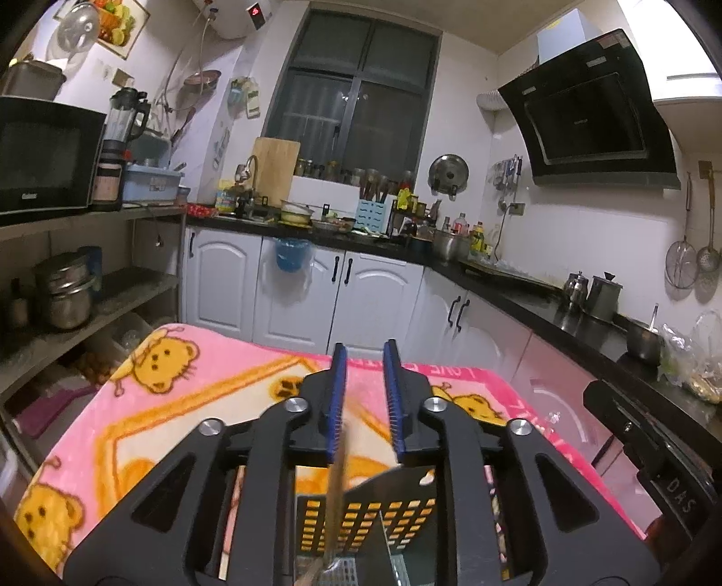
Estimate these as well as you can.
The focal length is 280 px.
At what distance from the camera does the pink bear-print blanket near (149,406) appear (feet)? It's roughly 0.9 ft from the lens.
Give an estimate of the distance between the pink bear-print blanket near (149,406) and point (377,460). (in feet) Around 1.1 ft.
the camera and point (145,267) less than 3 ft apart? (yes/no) no
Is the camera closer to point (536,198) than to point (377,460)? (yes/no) no
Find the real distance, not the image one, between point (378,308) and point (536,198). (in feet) The distance is about 3.7 ft.
